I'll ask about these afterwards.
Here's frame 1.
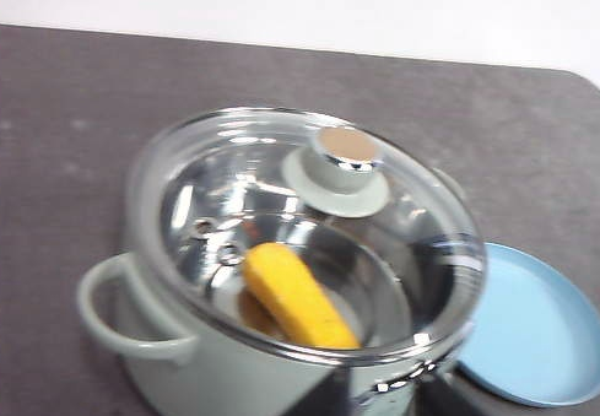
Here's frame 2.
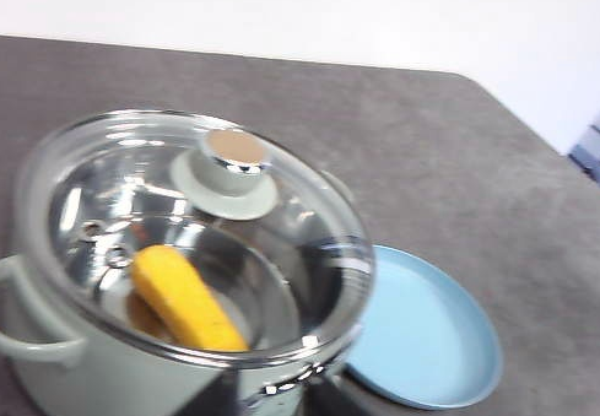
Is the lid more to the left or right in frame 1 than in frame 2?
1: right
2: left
1
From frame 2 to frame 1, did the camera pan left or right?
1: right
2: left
2
